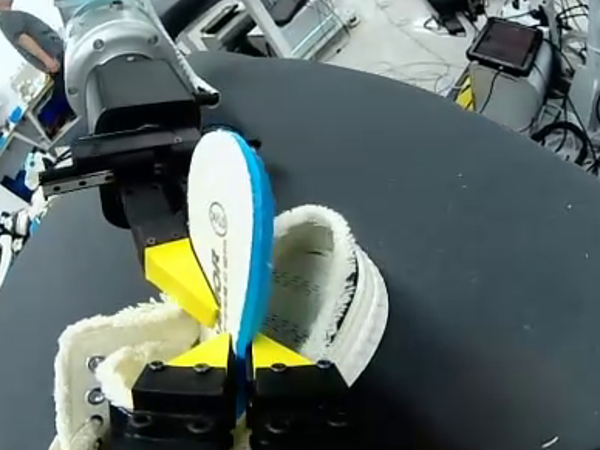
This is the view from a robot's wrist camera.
Q1. Camera-to-point x=323, y=19 range? Roughly is fine.
A1. about 1490 millimetres

Q2. What distance is point x=132, y=76 from the camera at? Roughly is fine.
A2. about 173 millimetres

Q3. What's the depth of the fleece-lined sneaker at x=325, y=293 in this frame? Roughly is fine.
A3. about 125 millimetres

Q4. Can you tell how much farther the camera is from the counter at x=518, y=207 than from the insole at x=217, y=215? Roughly is fine.
A4. about 41 millimetres

Q5. Along the viewing direction, how far away is point x=340, y=229? Roughly is fine.
A5. about 128 millimetres

Q6. From the camera, how far is point x=435, y=82? Roughly is fine.
A6. about 1225 millimetres

Q7. Find the distance between point x=20, y=266 and the camera. Roughly is fine.
A7. about 413 millimetres

